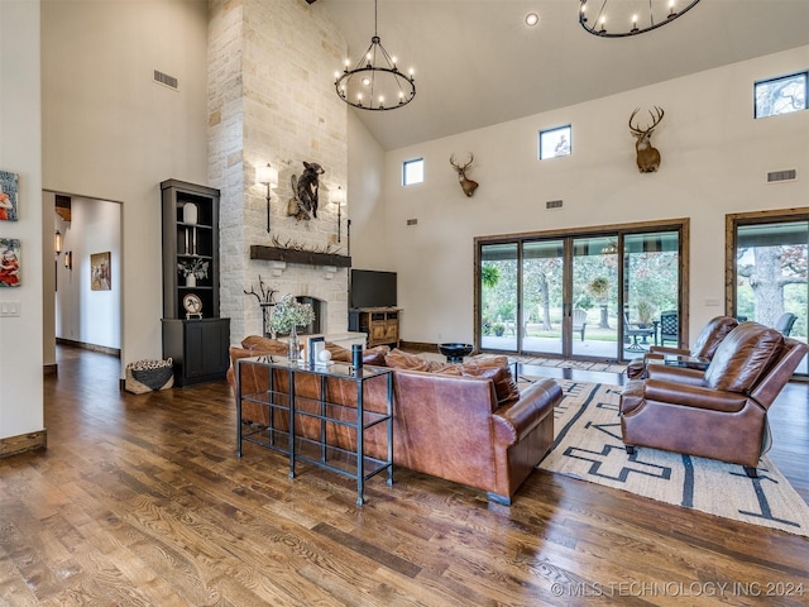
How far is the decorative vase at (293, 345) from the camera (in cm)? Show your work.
Endpoints: (294, 324), (294, 361)
Real size: about 29.1 cm
Size in the image = 361 - 324 = 37 px
Focal length: about 400 px
Depth = focal length * real size / size in the image = 400 * 29.1 / 37 = 314.6 cm
